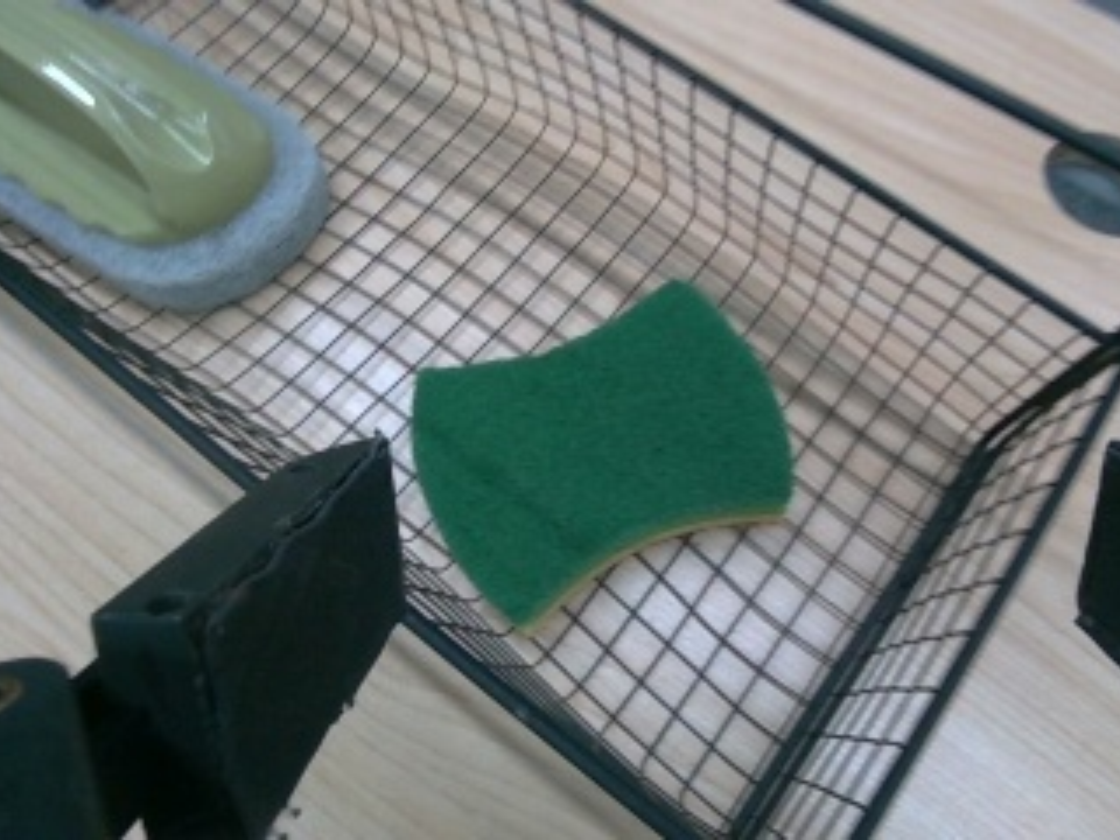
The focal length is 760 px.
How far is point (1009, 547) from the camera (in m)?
0.23
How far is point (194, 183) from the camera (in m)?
0.22
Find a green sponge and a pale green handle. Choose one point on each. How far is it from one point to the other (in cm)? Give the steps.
Green sponge: at (603, 449), depth ~ 20.9 cm
Pale green handle: at (127, 148), depth ~ 21.4 cm
Difference across the image ~ 16.0 cm
Depth difference = 21.4 - 20.9 = 0.5 cm
Distance = sqrt(difference across the image**2 + depth difference**2) = sqrt(16.0**2 + 0.5**2) = 16.0 cm
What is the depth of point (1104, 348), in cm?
17.5
